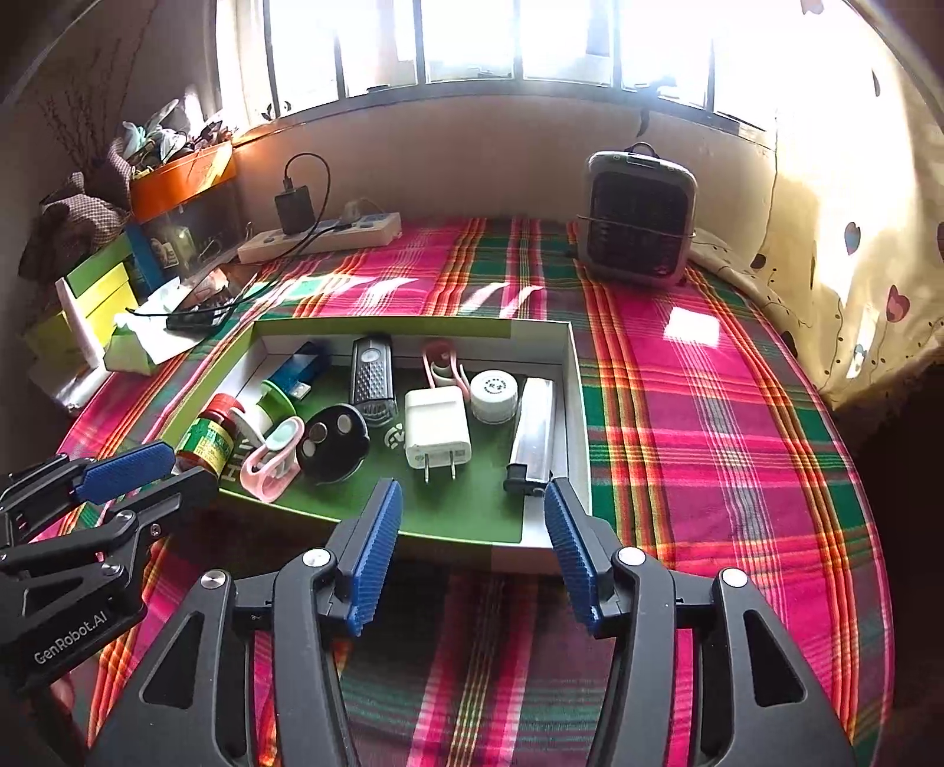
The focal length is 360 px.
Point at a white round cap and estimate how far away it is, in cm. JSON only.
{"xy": [494, 394], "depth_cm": 20.1}
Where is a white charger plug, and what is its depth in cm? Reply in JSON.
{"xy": [437, 429], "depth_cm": 18.3}
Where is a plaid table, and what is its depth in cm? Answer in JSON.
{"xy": [708, 413], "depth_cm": 20.9}
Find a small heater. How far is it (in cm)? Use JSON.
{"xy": [641, 219], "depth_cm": 28.7}
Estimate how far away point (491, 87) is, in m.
0.37
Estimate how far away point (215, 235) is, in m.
0.51
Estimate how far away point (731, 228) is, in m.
0.40
